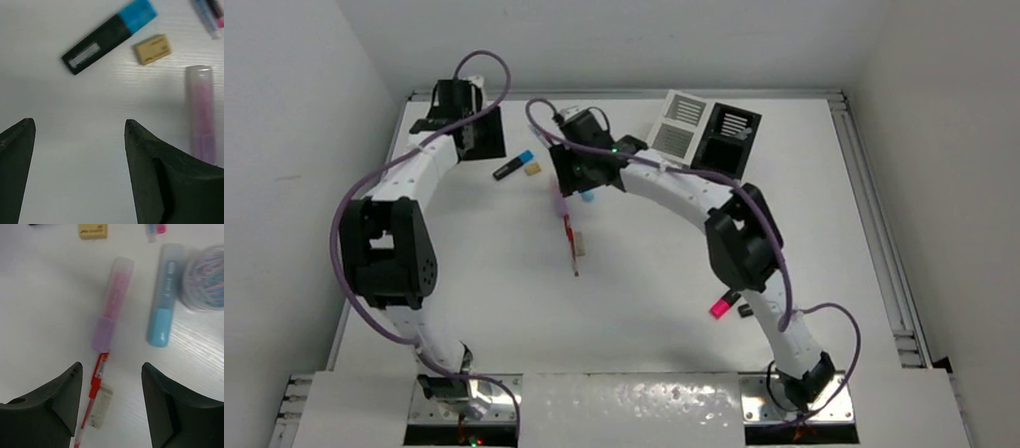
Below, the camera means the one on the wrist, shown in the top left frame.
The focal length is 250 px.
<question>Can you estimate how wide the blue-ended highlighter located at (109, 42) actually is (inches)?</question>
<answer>1.0 in.</answer>
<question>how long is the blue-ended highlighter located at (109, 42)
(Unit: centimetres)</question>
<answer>10.6 cm.</answer>
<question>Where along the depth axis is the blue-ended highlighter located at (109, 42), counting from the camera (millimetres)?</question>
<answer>251 mm.</answer>
